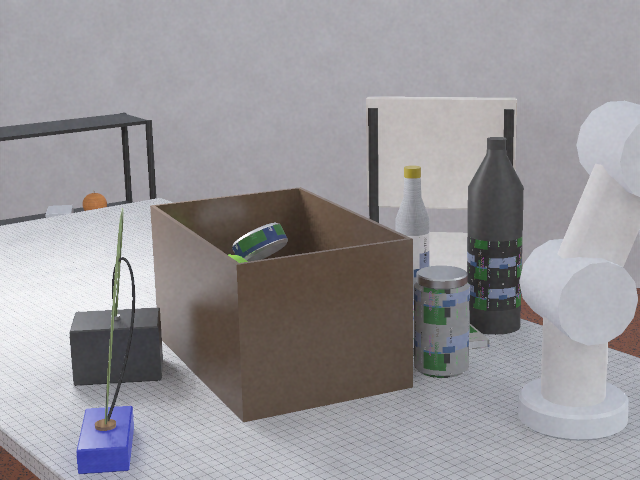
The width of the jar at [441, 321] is 0.08 meters.
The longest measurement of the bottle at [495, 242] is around 0.32 meters.
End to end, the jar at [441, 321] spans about 0.16 meters.
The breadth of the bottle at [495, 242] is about 0.09 meters.
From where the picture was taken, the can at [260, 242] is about 1.78 meters away.
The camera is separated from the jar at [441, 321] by 1.65 meters.
